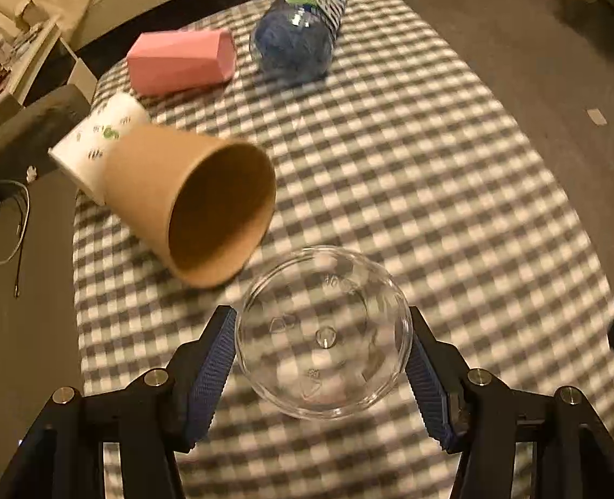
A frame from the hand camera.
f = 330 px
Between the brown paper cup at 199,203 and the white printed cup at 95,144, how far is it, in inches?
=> around 4.0 inches
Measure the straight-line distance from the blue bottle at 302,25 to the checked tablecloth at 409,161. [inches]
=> around 5.5 inches
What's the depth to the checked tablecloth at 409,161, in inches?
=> around 8.9 inches
